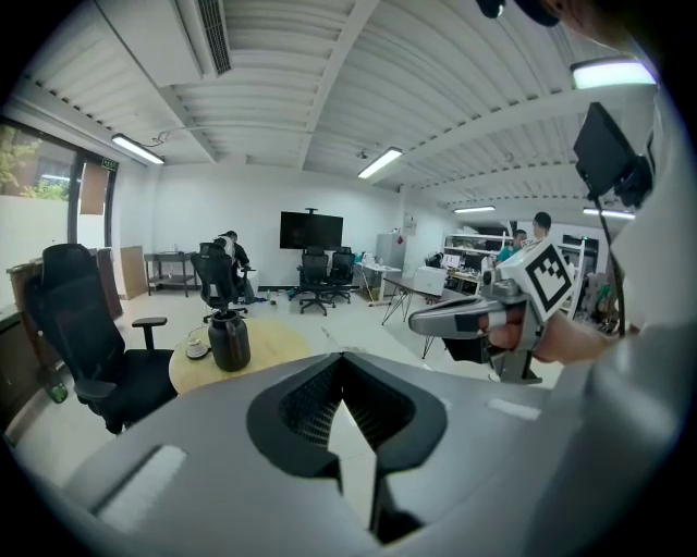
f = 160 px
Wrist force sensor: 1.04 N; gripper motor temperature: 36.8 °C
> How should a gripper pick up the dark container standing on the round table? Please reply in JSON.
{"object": "dark container", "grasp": "close around the sides of the body", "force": "gentle but firm", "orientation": "keep upright in case it holds liquid"}
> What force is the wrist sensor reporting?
1.04 N
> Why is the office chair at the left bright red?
It isn't red; it's black.
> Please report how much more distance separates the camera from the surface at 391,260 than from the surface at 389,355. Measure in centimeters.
195 cm
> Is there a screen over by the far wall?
Yes, a large dark screen stands by the far wall.
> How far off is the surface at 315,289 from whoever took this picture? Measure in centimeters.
272 cm
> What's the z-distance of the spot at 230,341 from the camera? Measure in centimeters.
43 cm
